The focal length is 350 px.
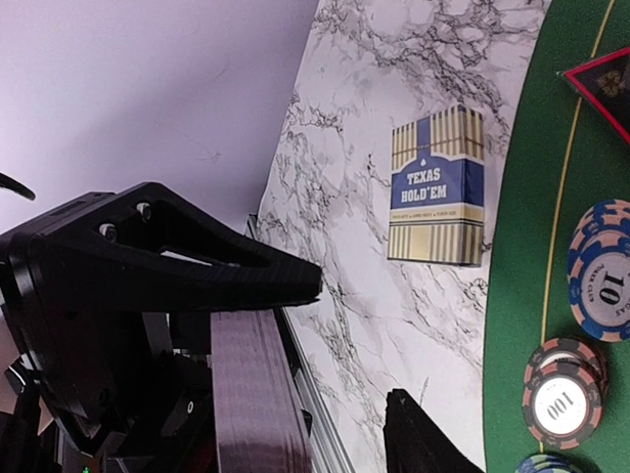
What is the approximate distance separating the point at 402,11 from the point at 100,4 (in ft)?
1.326

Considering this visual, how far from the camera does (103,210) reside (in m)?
0.095

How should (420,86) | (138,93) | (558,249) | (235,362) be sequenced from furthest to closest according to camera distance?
(138,93) > (420,86) > (558,249) > (235,362)

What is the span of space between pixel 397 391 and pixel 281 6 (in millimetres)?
512

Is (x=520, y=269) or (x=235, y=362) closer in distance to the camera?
(x=235, y=362)

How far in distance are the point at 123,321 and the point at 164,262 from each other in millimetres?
58

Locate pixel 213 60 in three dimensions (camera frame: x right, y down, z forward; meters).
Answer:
(-0.147, -0.255, 0.455)

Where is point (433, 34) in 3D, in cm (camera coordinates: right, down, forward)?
(8.8, -14.8, 22.1)

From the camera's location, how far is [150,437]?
113mm

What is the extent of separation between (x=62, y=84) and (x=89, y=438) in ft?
1.658

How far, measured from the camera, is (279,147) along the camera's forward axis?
50.7cm

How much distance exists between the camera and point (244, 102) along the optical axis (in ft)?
1.666

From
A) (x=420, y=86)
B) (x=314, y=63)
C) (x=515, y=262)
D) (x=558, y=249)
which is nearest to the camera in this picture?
(x=558, y=249)

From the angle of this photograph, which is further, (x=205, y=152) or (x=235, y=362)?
(x=205, y=152)

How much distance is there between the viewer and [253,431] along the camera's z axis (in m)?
0.057

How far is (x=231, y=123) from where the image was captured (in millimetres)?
521

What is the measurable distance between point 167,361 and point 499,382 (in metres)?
0.171

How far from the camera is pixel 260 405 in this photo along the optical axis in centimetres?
6.2

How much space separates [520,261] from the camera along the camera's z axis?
157 millimetres

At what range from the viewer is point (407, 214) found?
215 mm

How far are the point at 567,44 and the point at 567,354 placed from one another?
14.6cm

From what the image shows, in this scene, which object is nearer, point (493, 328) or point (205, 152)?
point (493, 328)

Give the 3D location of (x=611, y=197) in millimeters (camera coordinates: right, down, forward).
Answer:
(127, -16, 113)
